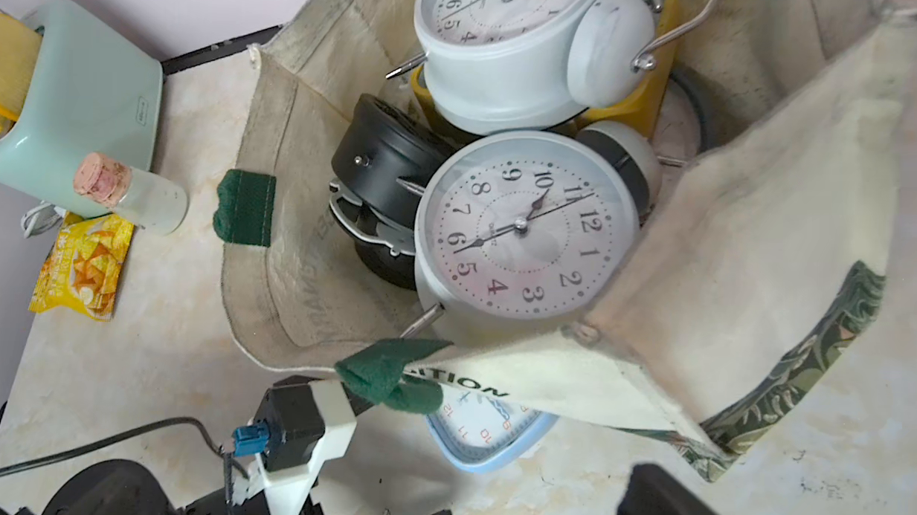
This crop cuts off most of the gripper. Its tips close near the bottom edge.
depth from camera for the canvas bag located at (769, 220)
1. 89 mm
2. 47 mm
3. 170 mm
3.
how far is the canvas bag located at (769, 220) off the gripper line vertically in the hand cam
Up: 11 mm
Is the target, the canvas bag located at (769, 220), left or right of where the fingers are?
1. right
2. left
1.
